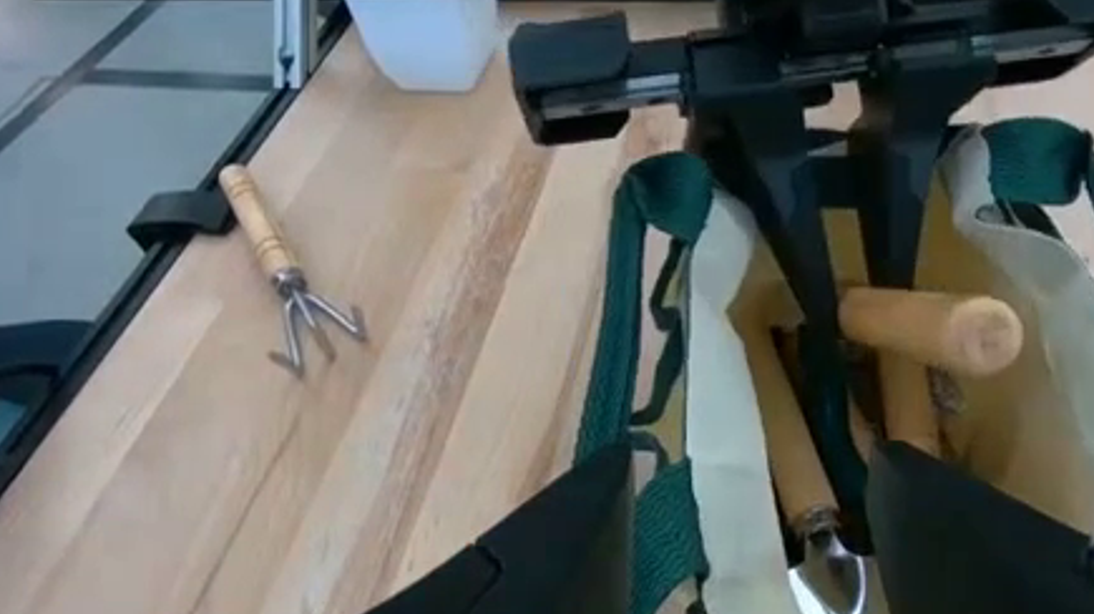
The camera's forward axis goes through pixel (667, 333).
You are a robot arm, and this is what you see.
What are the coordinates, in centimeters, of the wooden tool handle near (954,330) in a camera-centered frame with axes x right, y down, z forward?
(6.4, -0.1, 18.3)

